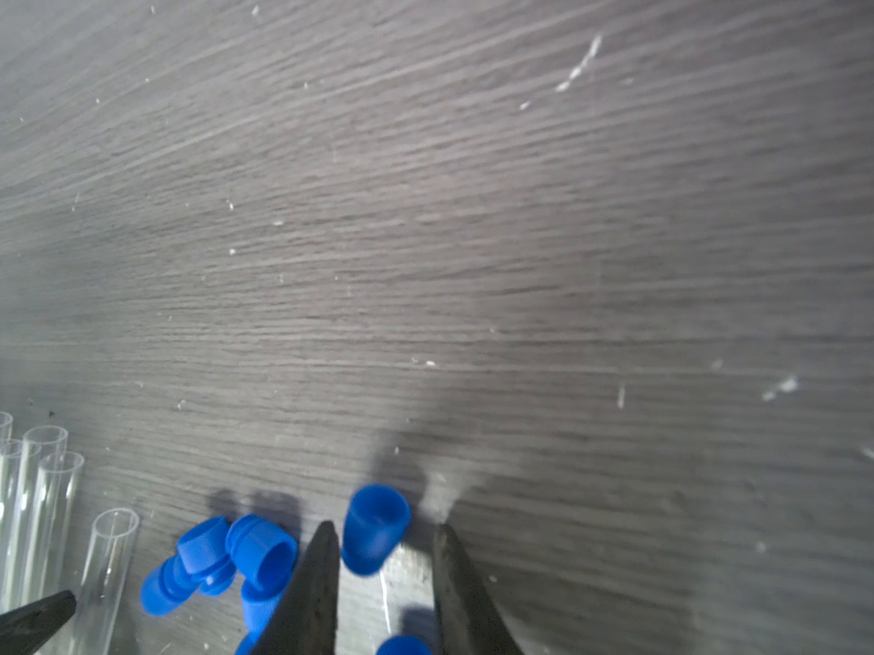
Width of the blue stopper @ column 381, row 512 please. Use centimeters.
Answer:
1.4
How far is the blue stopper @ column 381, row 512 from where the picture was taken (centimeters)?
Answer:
9.1
